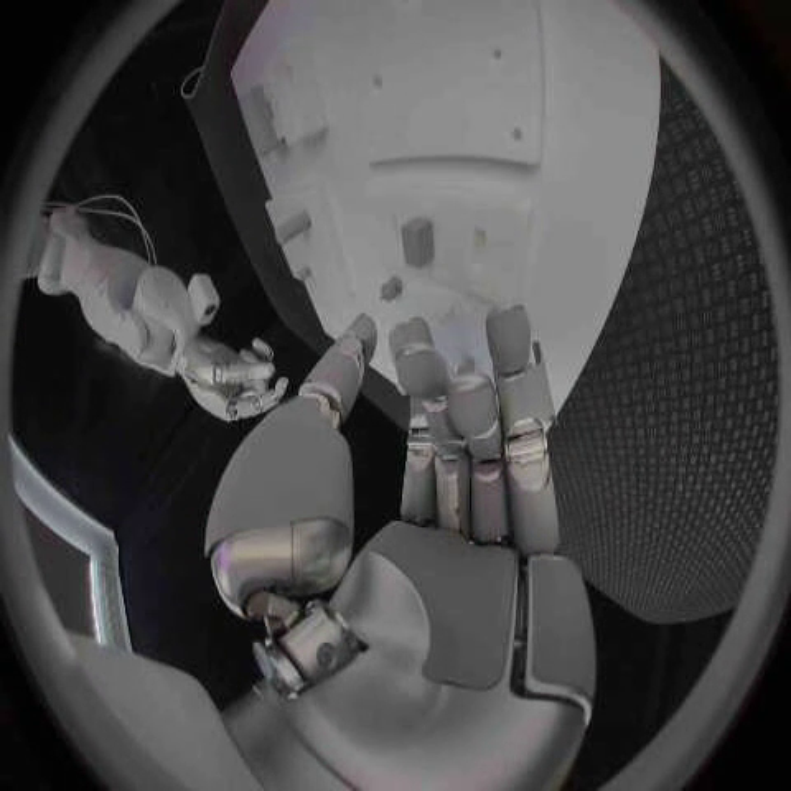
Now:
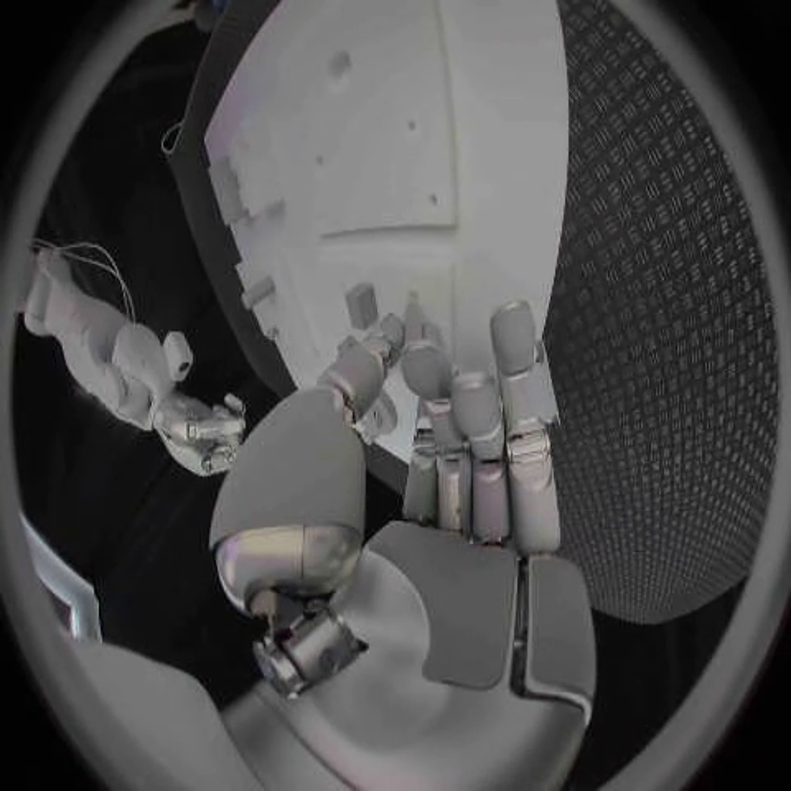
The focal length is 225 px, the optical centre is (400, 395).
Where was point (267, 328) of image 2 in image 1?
[298, 269]
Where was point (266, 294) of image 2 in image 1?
[299, 230]
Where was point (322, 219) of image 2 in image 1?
[376, 145]
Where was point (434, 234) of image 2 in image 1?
[510, 173]
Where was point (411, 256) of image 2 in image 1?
[482, 192]
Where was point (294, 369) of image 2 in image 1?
[324, 315]
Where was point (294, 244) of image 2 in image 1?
[336, 175]
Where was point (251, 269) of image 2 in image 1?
[283, 204]
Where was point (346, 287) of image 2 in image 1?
[399, 221]
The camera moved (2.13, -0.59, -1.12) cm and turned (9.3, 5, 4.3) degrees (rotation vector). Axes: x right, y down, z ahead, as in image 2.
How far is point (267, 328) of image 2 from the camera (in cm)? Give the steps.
In image 1: (298, 269)
Lens distortion: too large to triangulate
Estimated depth: about 28.4 cm
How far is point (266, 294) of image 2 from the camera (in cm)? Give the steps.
In image 1: (299, 230)
Lens distortion: too large to triangulate
Estimated depth: about 20.8 cm
